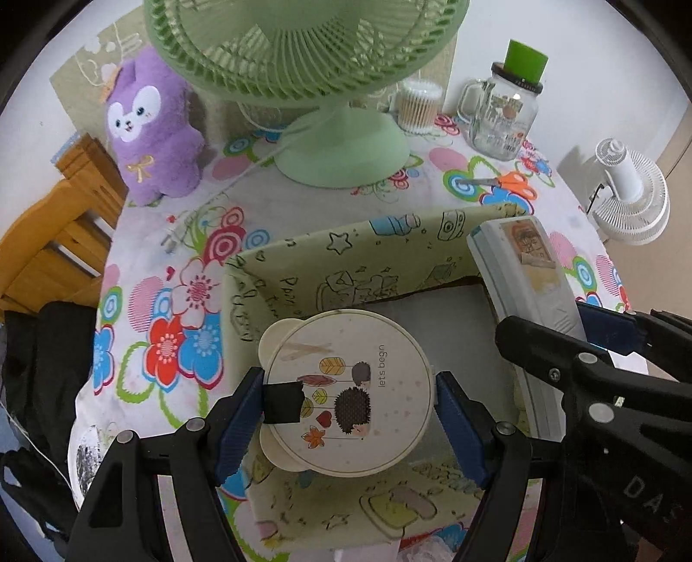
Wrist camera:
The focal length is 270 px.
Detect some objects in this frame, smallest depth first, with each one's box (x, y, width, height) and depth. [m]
cotton swab container: [258, 310, 177, 168]; 0.105 m
glass mason jar mug: [458, 62, 85, 99]; 0.227 m
cotton swab container: [398, 79, 45, 55]; 0.265 m
orange scissors: [464, 172, 74, 29]; 0.283 m

